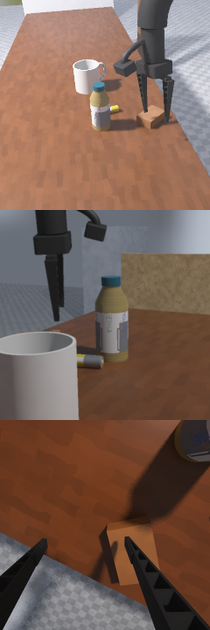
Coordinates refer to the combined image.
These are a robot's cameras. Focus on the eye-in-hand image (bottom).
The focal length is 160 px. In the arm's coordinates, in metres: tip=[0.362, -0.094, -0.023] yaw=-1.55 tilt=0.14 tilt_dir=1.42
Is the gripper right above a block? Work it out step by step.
Block: at (140, 538)
Spot straight below the gripper: (93, 523)
Error right in the image: about 0.054 m
Error up in the image: about -0.007 m
Image right, in the arm's axes = (cos(yaw), sin(yaw)) = (cos(-1.55), sin(-1.55)) = (0.021, -1.000)
Image up, in the arm's axes = (-sin(yaw), cos(yaw)) = (1.000, 0.021)
Move = error right * image right + error up * image up = 0.054 * (0.021, -1.000) + (-0.007) * (1.000, 0.021) = (-0.006, -0.054) m
Target = tip + move = (0.362, -0.094) + (-0.006, -0.054) = (0.356, -0.148) m
Distance to move = sqrt((-0.006)^2 + (-0.054)^2) = 0.054 m
Lined up (within 0.02 m)? 0.054 >= 0.02, so no
